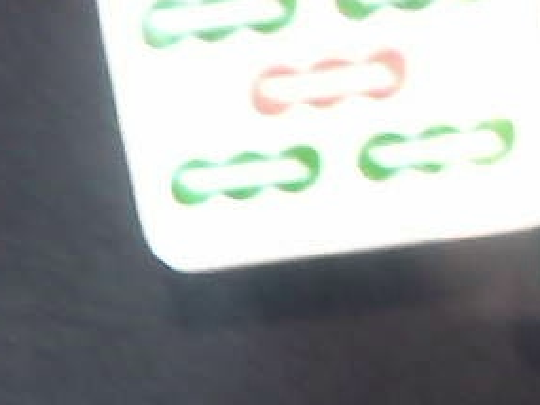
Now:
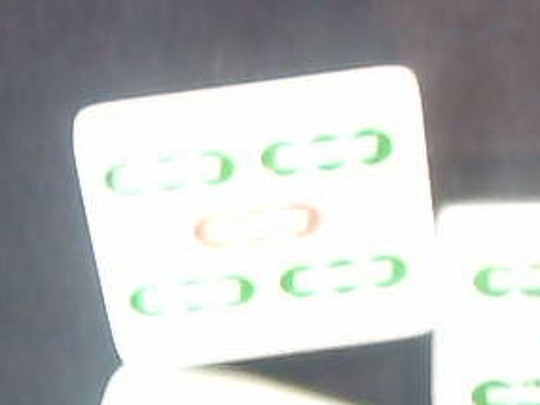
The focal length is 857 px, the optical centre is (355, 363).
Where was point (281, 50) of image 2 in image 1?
out of view
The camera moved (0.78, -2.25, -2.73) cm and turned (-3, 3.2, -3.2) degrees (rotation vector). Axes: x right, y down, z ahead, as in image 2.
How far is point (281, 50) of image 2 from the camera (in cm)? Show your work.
Same point in image 1: out of view, so can't triangulate
Depth ~ 13.0 cm
